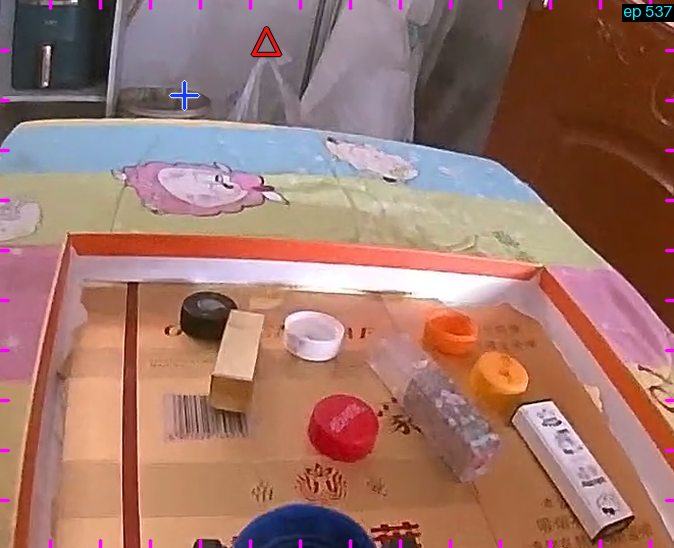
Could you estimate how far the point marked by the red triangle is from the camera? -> 200.4 centimetres
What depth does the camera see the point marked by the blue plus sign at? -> 192.9 centimetres
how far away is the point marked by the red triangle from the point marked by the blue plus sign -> 33.4 centimetres
